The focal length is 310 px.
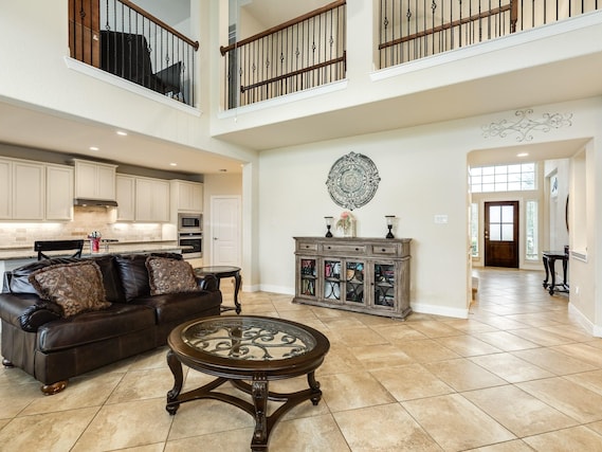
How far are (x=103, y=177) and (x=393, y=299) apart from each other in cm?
564

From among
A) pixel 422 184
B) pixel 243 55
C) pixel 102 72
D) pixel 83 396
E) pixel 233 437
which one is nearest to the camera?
pixel 233 437

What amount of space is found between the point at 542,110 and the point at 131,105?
4.86m

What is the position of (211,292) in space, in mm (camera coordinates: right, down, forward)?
(-996, 743, 3512)

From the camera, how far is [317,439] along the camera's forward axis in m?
1.72

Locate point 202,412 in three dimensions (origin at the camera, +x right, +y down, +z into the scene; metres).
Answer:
(-0.62, 1.18, 2.00)

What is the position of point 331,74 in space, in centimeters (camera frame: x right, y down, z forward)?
(49, -237, 485)

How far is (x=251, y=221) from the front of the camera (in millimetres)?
5630

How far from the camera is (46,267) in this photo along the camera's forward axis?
8.95 ft

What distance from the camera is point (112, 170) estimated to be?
6144 millimetres

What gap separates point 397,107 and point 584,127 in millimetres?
2041

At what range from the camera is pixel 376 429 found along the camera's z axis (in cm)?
181

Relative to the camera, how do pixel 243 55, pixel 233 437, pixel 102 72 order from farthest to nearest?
pixel 243 55 → pixel 102 72 → pixel 233 437

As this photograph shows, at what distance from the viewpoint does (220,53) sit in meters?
4.89

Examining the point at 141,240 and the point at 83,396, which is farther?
the point at 141,240

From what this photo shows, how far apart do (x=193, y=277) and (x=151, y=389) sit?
55.0 inches

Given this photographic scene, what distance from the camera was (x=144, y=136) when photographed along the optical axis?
13.2ft

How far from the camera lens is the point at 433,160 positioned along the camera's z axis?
418cm

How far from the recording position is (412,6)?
542cm

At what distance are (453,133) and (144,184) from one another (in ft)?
19.8

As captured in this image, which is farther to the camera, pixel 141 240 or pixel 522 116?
pixel 141 240

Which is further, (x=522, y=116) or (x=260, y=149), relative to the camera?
(x=260, y=149)

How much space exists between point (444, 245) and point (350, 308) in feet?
5.06
